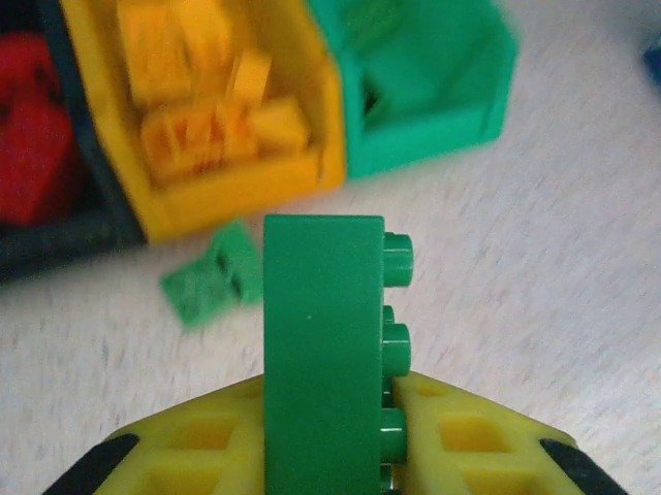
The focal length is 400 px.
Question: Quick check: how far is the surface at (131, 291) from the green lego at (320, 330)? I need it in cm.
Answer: 21.5cm

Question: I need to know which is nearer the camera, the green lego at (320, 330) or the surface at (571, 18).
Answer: the green lego at (320, 330)

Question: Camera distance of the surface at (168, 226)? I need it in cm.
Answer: 22.1cm

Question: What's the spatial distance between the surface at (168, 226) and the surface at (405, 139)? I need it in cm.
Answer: 15.1cm

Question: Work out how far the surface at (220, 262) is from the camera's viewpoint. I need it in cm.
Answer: 22.6cm

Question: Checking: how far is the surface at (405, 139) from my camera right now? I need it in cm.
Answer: 25.4cm

